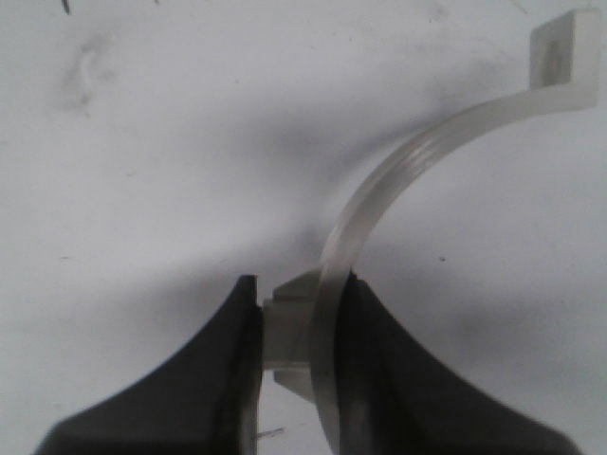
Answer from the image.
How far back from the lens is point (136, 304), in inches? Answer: Close to 6.9 in.
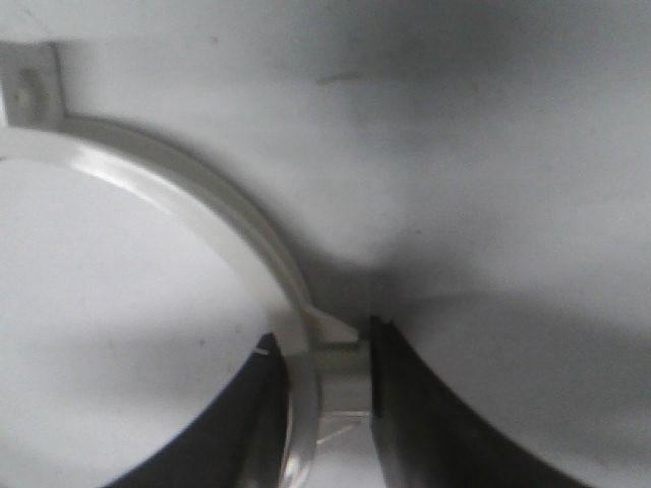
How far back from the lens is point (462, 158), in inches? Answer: Close to 4.3 in.
